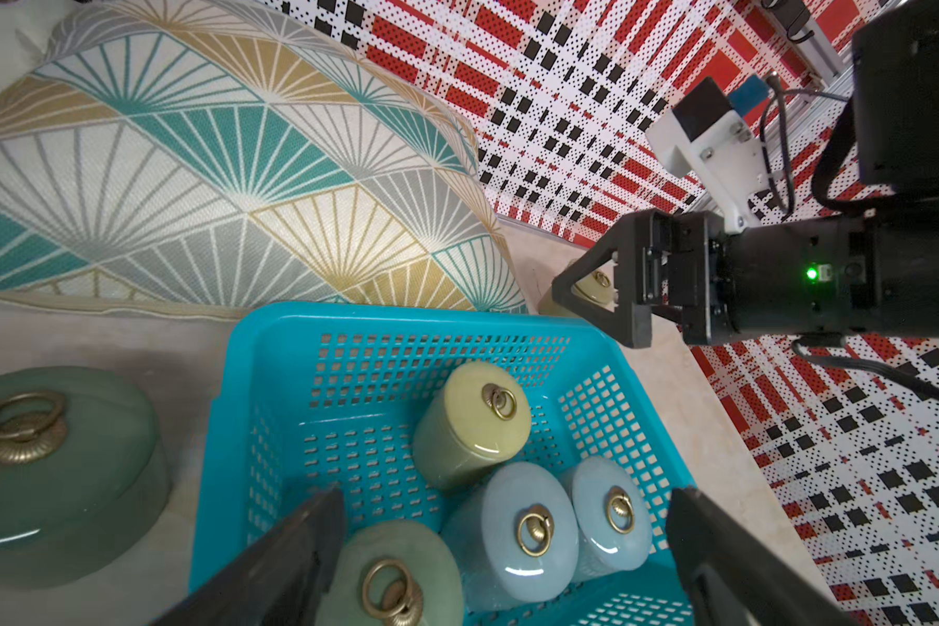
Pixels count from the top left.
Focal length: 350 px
Fingertips to the cushion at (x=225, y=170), what's the distance, in centimetres? Write numbers in words.
twenty-five centimetres
